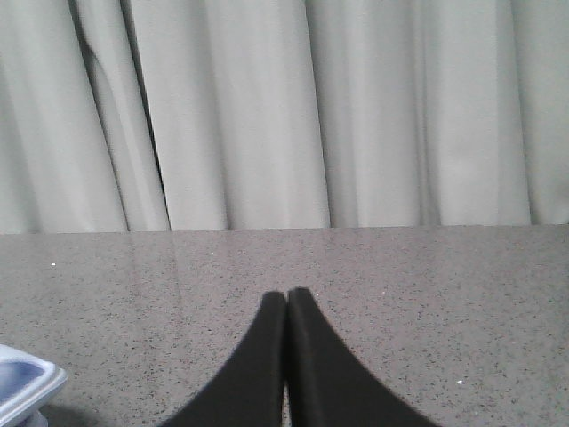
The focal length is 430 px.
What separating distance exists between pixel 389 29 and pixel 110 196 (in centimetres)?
50.1

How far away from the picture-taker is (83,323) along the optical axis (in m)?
0.471

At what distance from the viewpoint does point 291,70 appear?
0.614m

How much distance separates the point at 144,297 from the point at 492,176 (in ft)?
1.620

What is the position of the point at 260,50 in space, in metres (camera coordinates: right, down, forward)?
(-0.039, -0.221, 0.628)

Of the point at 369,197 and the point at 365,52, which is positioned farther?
the point at 369,197

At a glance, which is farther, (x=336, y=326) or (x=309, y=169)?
(x=309, y=169)

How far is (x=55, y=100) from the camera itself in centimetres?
67.9

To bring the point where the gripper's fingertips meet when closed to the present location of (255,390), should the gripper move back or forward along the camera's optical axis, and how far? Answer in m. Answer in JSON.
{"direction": "back", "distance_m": 0.047}

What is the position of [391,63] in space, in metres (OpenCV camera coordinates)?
(0.143, -0.193, 0.602)

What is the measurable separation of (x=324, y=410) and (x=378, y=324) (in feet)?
1.257

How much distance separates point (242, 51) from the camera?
2.115 feet

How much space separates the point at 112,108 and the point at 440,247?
0.530 m

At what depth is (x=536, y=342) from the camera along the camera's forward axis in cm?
38.5

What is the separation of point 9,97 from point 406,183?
0.652 metres

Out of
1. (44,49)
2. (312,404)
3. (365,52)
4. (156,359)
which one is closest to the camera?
(312,404)

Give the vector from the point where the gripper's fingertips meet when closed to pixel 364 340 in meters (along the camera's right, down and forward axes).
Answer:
(0.071, 0.094, 0.287)

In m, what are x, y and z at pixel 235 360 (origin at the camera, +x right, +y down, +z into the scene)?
(-0.010, 0.029, 0.081)

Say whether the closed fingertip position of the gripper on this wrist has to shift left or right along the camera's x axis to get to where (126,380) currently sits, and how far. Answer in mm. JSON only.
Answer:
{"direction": "left", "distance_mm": 139}

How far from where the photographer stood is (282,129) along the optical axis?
648 mm

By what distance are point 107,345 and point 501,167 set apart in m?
0.546

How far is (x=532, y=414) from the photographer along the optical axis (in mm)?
312

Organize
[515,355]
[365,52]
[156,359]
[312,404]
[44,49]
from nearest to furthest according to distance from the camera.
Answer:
[312,404] → [515,355] → [156,359] → [365,52] → [44,49]

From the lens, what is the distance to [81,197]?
72.6 centimetres

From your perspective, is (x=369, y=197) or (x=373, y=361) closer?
(x=373, y=361)

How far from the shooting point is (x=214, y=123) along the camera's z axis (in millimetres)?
675

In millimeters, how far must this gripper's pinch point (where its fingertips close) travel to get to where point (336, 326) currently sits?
328
